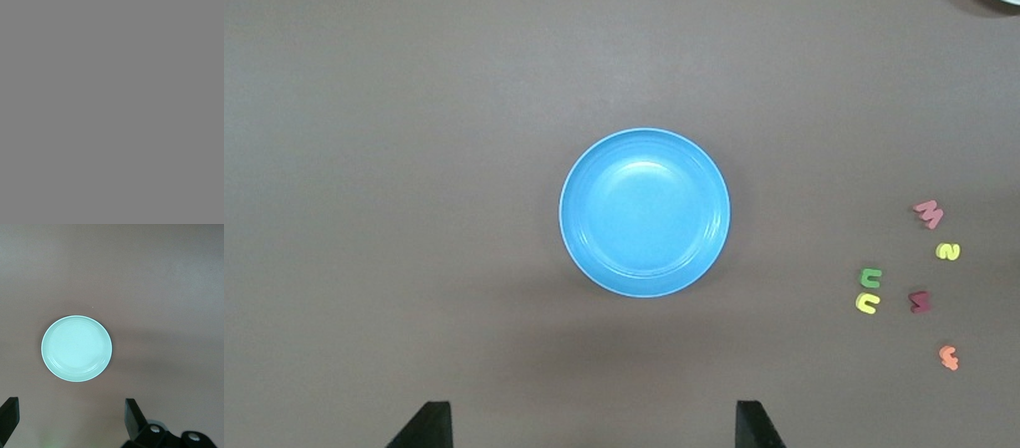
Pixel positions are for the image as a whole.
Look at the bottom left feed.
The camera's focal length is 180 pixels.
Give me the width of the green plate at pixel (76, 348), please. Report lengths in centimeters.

Looks like 20 centimeters.

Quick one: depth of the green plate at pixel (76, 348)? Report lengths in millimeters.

It's about 532 millimeters away.

